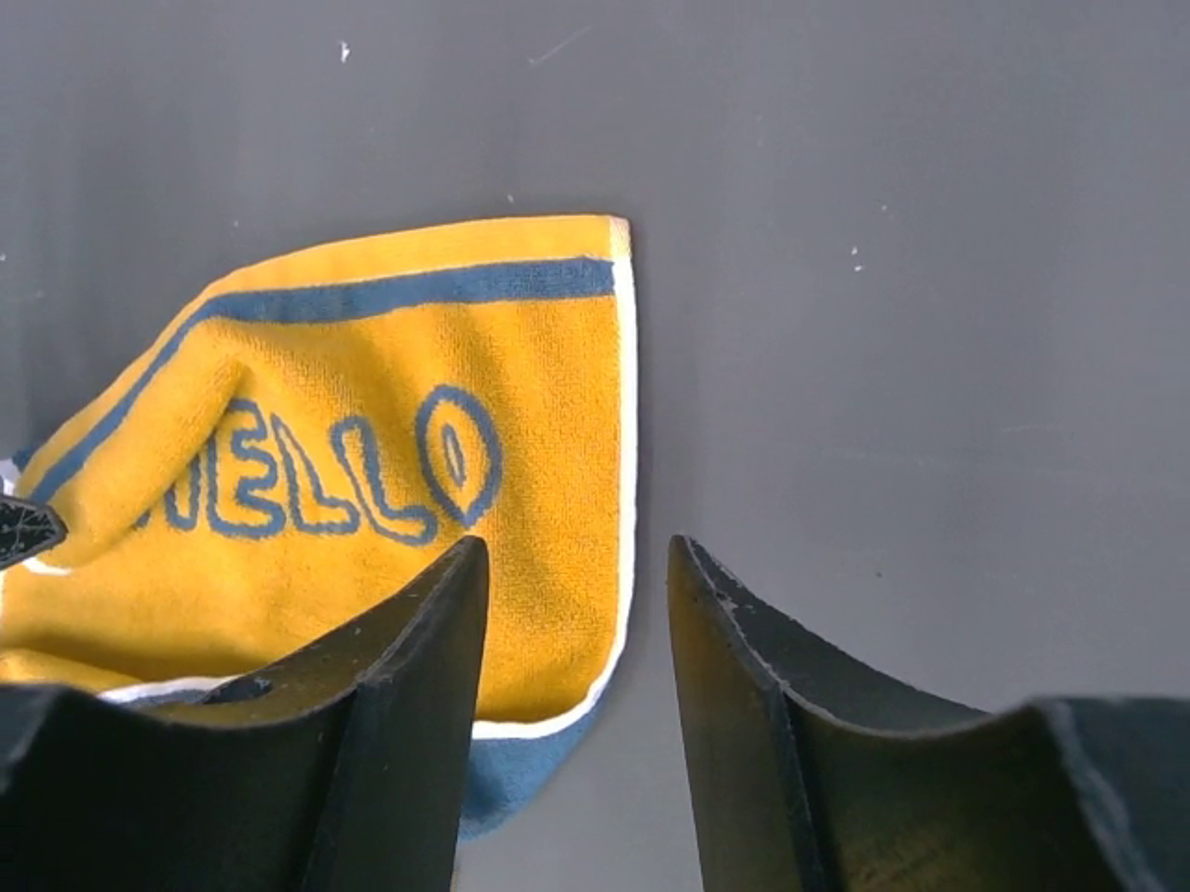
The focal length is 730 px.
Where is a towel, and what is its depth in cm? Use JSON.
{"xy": [357, 404], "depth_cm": 23.1}
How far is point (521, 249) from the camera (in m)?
0.234
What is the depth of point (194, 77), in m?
0.254
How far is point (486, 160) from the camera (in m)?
0.236
